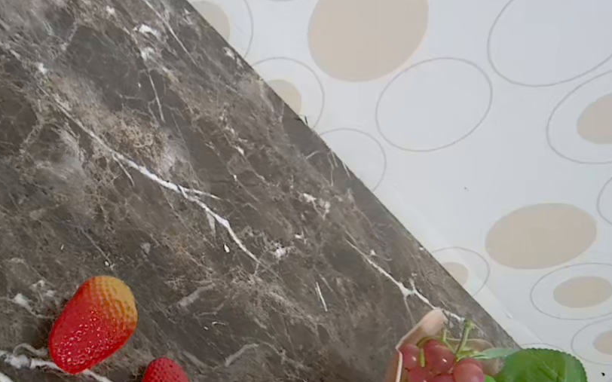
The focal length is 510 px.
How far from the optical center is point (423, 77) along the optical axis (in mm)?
595

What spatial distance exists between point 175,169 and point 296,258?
0.473 feet

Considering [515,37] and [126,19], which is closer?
[126,19]

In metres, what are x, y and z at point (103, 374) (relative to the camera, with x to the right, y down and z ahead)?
(-0.115, 0.100, 0.272)

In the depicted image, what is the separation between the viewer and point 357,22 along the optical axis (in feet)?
1.834

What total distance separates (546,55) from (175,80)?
34.3 centimetres

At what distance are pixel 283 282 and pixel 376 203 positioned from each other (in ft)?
0.762

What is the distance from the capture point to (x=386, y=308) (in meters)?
0.576

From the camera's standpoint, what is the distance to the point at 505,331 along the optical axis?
0.814m

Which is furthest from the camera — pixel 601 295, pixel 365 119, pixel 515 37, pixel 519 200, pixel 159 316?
pixel 601 295

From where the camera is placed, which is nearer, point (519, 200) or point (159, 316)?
point (159, 316)

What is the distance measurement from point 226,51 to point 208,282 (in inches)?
9.78

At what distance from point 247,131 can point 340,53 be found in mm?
134

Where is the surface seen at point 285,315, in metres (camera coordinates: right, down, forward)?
(-0.018, 0.098, 0.436)

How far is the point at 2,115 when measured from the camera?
0.288 m

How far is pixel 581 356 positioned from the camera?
2.817ft

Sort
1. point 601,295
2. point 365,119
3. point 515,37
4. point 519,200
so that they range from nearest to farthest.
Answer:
1. point 515,37
2. point 365,119
3. point 519,200
4. point 601,295

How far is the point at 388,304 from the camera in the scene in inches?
22.91

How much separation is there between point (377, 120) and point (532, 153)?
0.159m

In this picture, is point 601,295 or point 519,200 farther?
point 601,295

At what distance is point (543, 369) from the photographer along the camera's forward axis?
1.644 ft

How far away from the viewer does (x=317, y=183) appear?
57.0cm

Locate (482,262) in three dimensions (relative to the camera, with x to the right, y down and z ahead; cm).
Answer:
(21.2, 9.2, 75.6)
